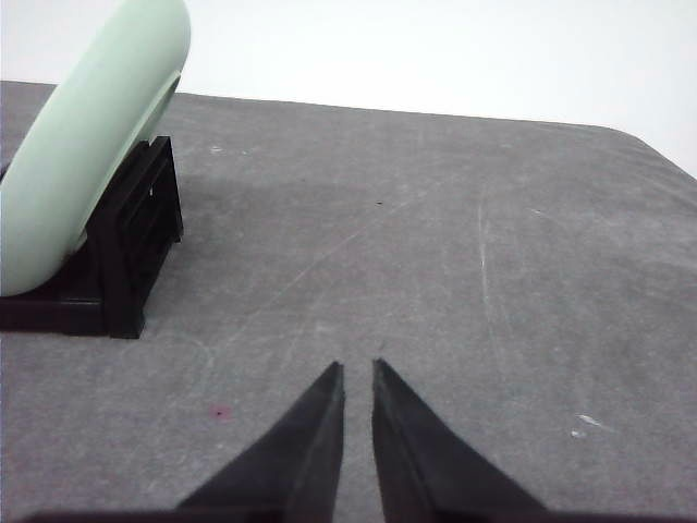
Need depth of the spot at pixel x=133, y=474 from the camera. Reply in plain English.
It's roughly 21.8 centimetres from the lens.
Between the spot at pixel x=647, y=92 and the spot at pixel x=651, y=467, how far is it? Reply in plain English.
Close to 60.4 centimetres.
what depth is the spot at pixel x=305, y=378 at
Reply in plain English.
The depth is 27.1 centimetres.
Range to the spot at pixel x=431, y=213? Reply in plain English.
Maybe 44.8 centimetres.
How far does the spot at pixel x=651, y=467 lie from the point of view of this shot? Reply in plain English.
It's roughly 24.3 centimetres from the lens.
